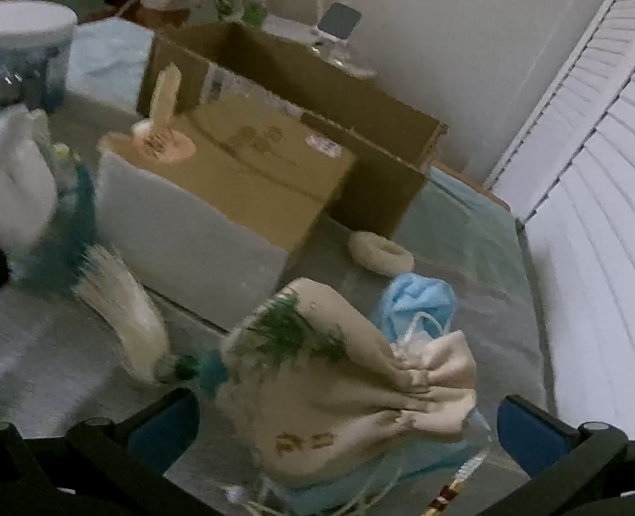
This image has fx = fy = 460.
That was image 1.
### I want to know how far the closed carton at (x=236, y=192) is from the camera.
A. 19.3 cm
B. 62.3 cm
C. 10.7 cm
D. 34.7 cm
A

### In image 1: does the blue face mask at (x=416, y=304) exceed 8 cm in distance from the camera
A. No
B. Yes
B

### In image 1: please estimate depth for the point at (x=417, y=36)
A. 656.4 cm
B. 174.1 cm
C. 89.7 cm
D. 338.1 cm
C

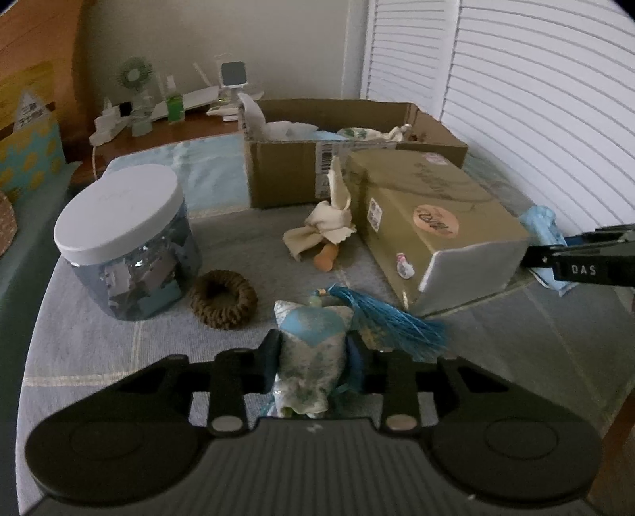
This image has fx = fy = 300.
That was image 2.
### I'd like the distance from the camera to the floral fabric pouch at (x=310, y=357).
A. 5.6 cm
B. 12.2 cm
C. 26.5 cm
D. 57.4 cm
B

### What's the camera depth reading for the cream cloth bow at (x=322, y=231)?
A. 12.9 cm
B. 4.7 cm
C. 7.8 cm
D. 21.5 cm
D

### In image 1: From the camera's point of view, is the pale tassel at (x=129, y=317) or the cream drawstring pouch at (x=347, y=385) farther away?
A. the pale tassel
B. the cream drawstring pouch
A

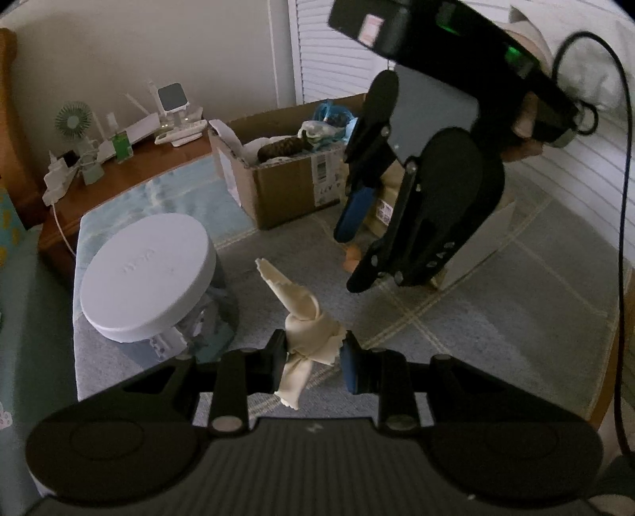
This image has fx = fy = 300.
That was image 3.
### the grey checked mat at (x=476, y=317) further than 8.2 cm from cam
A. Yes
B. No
A

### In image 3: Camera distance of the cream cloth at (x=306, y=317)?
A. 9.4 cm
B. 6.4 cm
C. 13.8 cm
C

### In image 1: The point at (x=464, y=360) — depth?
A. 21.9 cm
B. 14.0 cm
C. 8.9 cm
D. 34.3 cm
B

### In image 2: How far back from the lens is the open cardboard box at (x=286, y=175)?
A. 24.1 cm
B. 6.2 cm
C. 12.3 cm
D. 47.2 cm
A

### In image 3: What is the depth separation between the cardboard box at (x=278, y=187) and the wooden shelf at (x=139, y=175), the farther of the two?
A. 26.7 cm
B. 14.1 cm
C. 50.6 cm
A

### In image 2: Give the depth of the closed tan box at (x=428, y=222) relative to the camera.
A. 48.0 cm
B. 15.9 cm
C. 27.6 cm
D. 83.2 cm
B

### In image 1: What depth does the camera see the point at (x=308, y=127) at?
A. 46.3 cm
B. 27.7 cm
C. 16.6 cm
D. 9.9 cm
B

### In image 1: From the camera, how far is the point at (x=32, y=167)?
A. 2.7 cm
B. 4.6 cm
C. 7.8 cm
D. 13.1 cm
D

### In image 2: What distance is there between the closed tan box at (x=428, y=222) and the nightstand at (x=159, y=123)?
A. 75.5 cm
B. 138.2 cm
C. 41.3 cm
A

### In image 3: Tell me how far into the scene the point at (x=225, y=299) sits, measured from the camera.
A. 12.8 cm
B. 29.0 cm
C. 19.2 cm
C

